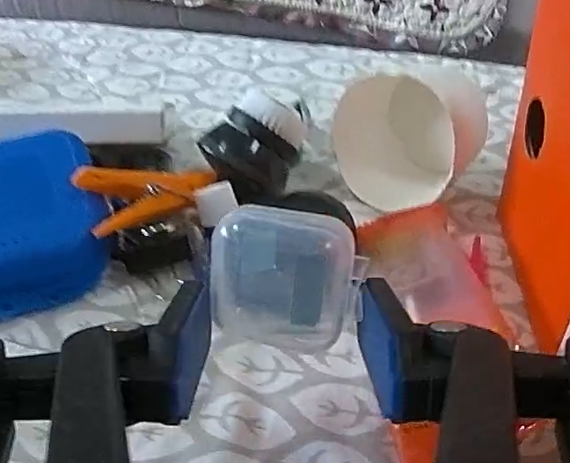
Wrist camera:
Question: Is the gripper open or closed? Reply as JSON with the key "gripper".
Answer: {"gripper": "open"}

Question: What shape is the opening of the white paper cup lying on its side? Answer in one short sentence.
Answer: The cup's opening is round.

Question: Next, the distance between the blue case @ column 3, row 217 and point column 118, row 2.
Answer: about 489 mm

Question: How far is the blue case @ column 3, row 217 from me, looking through this camera?
Answer: about 166 mm

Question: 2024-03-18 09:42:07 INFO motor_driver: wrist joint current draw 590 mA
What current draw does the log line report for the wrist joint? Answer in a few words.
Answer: 590 mA

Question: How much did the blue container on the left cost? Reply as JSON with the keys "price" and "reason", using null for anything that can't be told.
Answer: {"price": null, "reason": "The photo doesn't show what it cost."}

